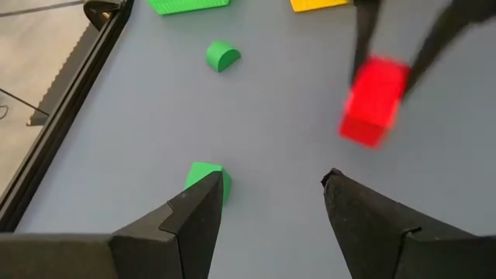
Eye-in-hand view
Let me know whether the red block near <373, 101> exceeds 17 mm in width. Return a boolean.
True
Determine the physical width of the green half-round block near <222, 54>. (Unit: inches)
1.4 in.
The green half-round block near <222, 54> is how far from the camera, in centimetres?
30.9 cm.
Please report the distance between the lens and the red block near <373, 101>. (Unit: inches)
6.2 in.
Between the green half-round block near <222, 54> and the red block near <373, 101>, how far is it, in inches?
8.1 in.
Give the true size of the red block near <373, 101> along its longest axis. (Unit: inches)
2.3 in.
